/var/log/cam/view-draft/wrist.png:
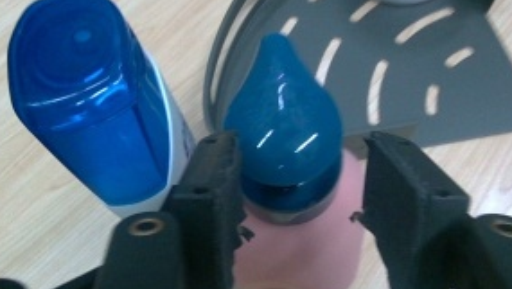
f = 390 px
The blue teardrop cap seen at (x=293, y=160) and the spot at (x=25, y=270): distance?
22.5 cm.
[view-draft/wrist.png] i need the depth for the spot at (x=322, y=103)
10.2 cm.
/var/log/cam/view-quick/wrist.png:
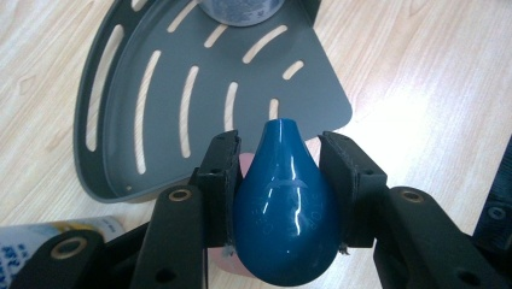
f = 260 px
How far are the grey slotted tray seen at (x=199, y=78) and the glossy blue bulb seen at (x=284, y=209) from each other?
19.1 cm.
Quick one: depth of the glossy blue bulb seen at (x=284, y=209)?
8.2 cm.
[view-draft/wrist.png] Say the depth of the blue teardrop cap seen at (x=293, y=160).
10.0 cm.
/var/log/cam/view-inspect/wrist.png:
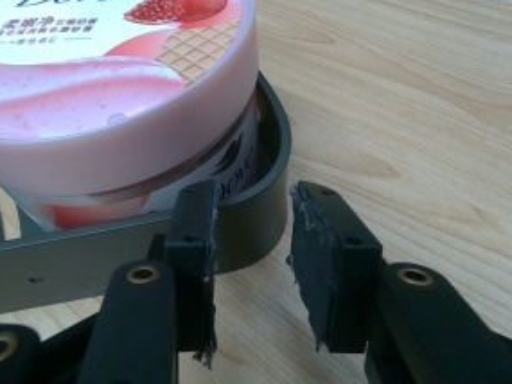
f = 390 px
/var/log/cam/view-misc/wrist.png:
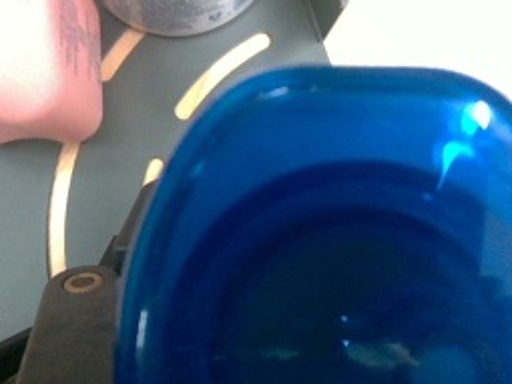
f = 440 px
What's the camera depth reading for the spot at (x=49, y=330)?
6.5 cm.
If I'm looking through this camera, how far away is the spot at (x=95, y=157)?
19.5 cm.
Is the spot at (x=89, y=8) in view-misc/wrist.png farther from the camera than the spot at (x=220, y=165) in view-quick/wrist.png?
Yep.
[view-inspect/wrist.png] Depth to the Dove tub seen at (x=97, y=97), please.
8.8 cm.
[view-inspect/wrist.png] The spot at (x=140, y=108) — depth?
8.5 cm.
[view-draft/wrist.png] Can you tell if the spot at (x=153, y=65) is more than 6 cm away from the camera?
Yep.
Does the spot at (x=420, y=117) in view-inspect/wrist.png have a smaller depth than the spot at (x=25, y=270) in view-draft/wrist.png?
Yep.
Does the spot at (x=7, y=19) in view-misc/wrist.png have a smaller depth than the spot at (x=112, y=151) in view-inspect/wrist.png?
Nope.
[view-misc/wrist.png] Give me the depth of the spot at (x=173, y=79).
20.0 cm.
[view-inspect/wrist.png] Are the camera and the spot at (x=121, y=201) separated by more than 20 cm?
Nope.
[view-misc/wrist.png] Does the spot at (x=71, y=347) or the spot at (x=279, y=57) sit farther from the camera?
The spot at (x=279, y=57).
